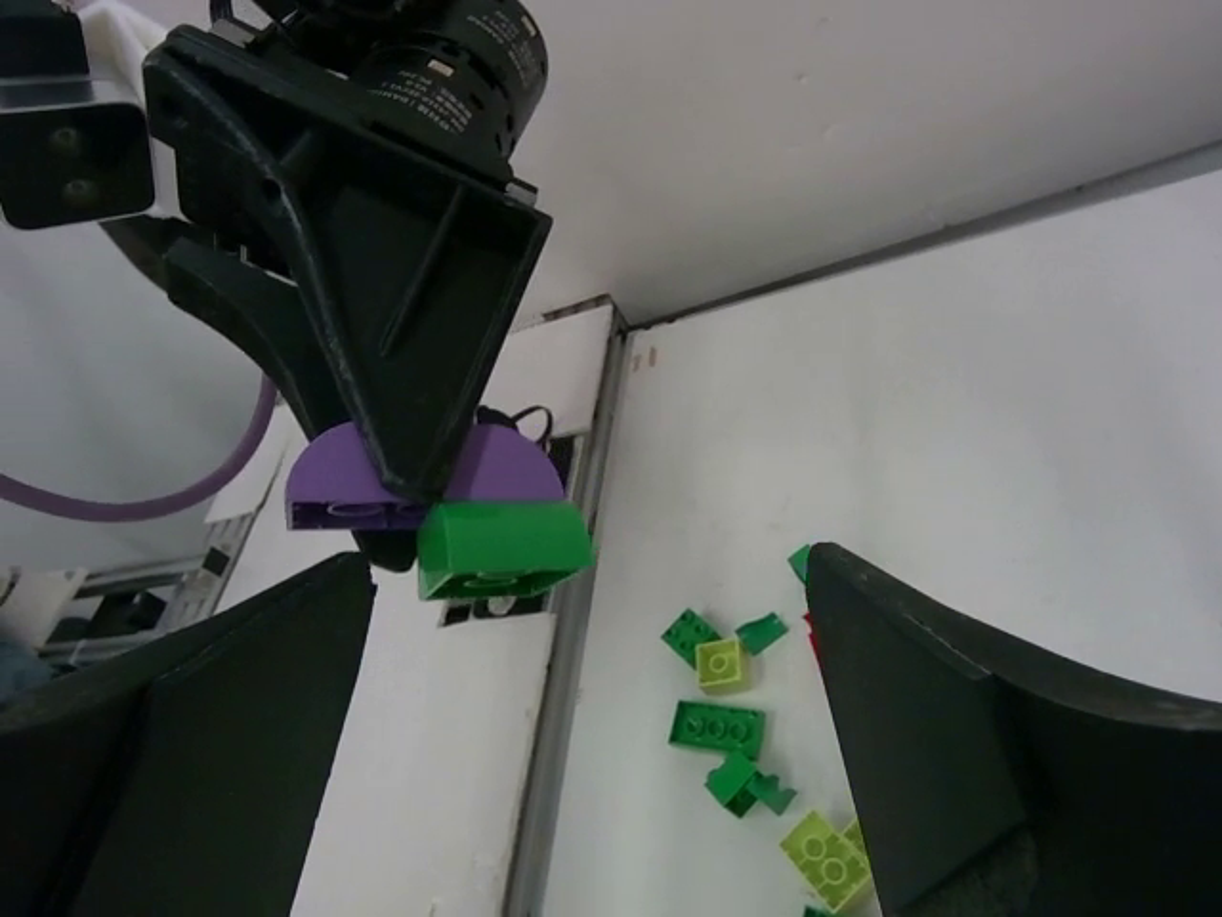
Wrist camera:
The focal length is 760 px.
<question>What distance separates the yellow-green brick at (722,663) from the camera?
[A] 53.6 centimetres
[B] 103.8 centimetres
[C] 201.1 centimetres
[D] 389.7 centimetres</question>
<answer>A</answer>
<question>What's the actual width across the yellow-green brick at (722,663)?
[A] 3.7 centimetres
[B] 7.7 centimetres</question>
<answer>A</answer>
